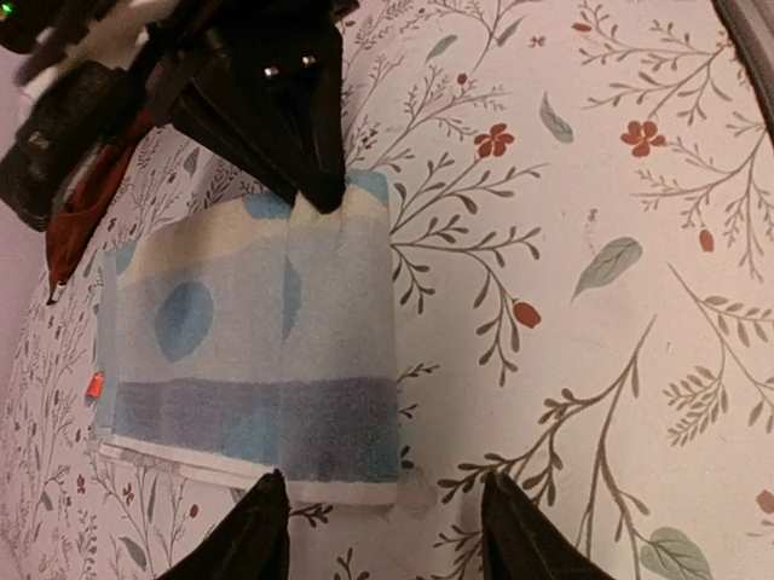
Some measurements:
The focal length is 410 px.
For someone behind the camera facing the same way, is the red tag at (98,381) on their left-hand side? yes
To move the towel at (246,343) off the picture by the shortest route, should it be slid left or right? left
